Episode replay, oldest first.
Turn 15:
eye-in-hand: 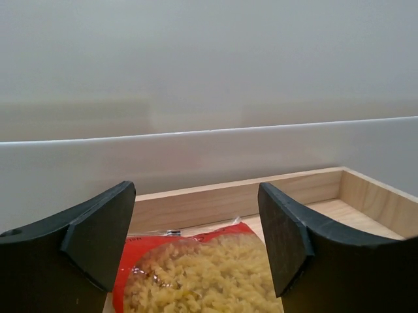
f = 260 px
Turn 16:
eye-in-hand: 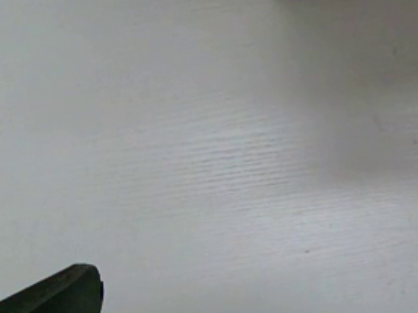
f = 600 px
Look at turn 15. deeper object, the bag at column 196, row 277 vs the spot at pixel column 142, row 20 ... spot at pixel column 142, row 20
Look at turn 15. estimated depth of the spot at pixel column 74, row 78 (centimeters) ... 34
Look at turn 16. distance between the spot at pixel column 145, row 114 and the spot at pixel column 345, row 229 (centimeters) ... 18
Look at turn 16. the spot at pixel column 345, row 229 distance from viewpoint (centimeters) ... 43
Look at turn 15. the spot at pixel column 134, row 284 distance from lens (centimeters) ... 18
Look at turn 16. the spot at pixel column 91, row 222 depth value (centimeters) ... 45
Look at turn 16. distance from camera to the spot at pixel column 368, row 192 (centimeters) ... 43
